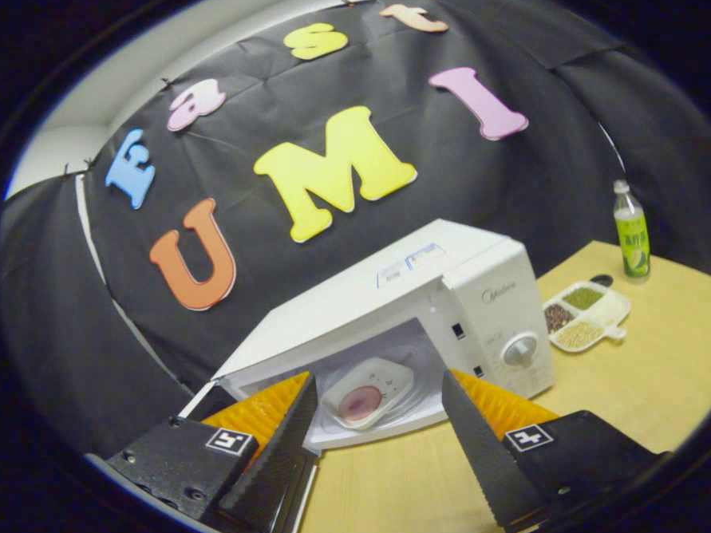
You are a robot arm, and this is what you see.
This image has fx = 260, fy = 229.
* **depth at the spot at pixel column 561, row 301:** 381 millimetres
* **depth at the spot at pixel column 193, row 366:** 715 millimetres
* **depth at the spot at pixel column 506, row 421:** 74 millimetres
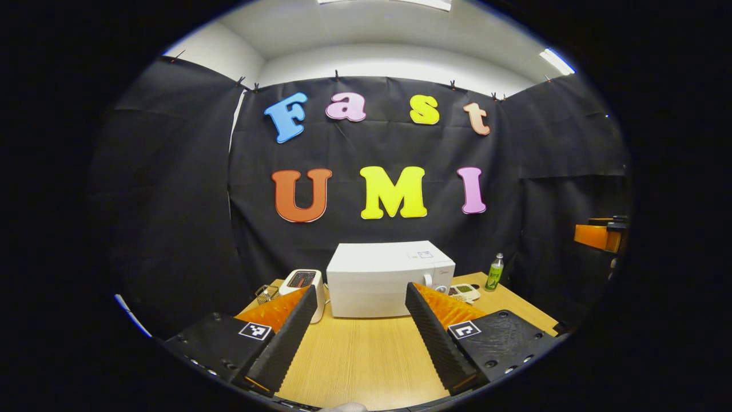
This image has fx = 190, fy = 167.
* **depth at the green bottle at column 494, row 273:** 604 millimetres
* **depth at the white microwave oven at column 389, row 278:** 517 millimetres
* **depth at the spot at pixel column 402, row 103:** 910 millimetres
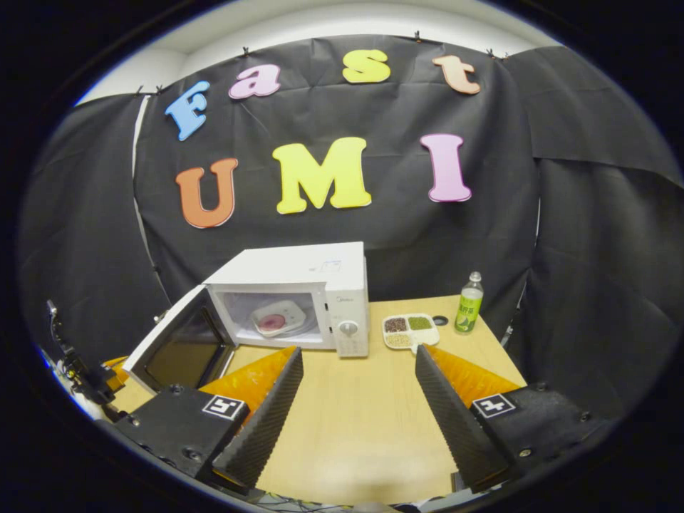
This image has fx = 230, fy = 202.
* **depth at the spot at pixel column 409, row 113:** 658 millimetres
* **depth at the food plate at column 278, row 318:** 680 millimetres
* **depth at the microwave at column 306, row 285:** 498 millimetres
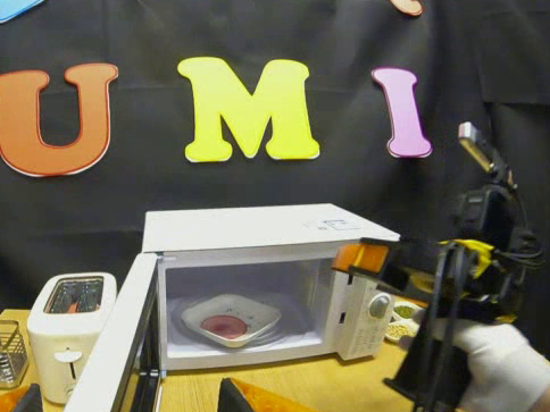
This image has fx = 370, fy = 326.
* **depth at the white toaster at column 67, row 320:** 403 millimetres
* **depth at the white plate at column 232, row 320:** 649 millimetres
* **depth at the white microwave oven at column 263, row 230:** 599 millimetres
